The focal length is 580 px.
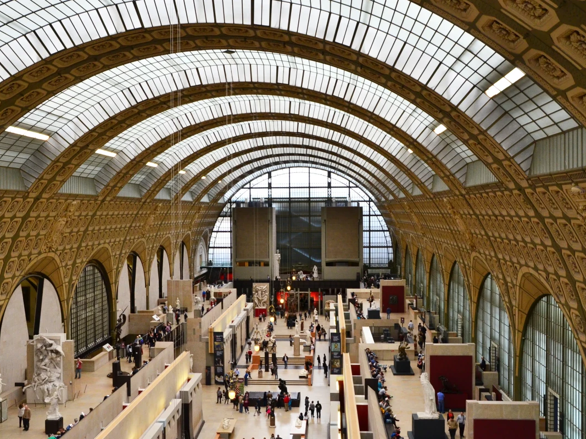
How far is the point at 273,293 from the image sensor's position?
6942 cm

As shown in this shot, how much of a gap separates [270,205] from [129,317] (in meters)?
31.7

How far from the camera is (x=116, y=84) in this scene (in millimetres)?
27006

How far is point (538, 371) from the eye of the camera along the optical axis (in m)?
25.7

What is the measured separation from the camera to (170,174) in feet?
147

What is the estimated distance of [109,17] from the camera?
63.7 ft

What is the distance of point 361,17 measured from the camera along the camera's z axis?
1832 centimetres

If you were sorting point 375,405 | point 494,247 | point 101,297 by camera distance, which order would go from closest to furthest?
point 375,405 < point 494,247 < point 101,297

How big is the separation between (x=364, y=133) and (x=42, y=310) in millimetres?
22348

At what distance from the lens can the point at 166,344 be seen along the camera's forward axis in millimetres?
35605

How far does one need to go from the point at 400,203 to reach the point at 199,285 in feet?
97.6

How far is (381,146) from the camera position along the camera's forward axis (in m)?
36.0

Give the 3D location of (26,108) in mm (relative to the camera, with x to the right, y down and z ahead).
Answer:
(-10299, -4291, 22405)

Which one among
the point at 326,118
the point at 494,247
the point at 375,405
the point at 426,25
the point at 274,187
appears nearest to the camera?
the point at 426,25

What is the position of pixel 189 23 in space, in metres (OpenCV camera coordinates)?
(-3.49, -6.63, 19.68)

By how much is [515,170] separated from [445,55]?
4.30 metres

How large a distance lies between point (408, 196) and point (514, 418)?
84.4 feet

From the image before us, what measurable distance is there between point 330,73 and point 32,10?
12963 millimetres

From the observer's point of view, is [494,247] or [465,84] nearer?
[465,84]

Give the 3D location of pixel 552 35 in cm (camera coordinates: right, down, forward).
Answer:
(502, -356, 1135)

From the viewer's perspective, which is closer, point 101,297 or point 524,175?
point 524,175

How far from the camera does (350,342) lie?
4073 cm

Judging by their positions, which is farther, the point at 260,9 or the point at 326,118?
the point at 326,118
